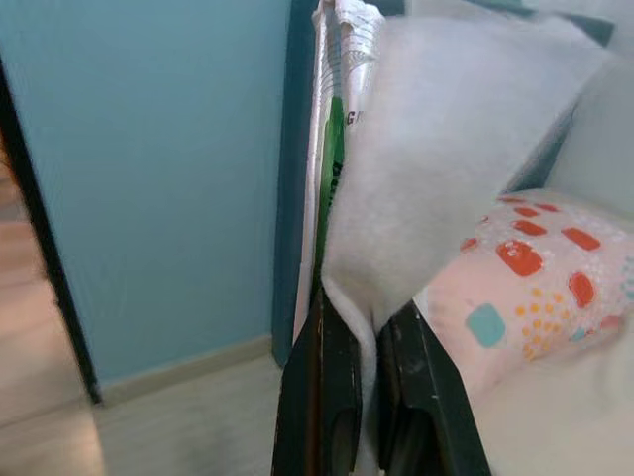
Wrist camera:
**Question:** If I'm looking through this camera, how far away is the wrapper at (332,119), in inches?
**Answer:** The depth is 4.7 in.

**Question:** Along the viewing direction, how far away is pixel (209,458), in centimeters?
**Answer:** It's roughly 88.9 cm from the lens.

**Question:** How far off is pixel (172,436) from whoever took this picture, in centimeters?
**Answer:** The depth is 92.4 cm.

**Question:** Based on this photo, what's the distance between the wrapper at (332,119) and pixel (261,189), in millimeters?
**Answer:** About 755 mm.

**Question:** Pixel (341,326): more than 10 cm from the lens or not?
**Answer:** No

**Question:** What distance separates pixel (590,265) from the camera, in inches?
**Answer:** Looks like 25.1 in.

